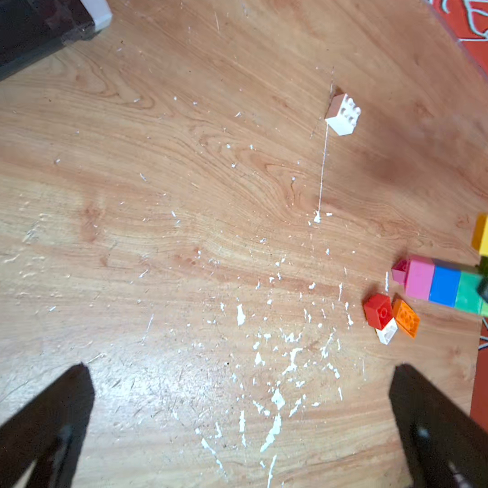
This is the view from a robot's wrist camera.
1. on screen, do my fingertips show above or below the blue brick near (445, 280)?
below
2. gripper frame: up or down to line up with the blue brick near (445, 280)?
down
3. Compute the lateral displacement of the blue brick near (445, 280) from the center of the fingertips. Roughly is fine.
186mm to the right
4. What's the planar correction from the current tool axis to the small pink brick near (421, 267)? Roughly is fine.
168mm to the right / 87mm down
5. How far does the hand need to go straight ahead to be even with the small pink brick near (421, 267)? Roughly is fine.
167mm
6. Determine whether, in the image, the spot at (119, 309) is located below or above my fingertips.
above
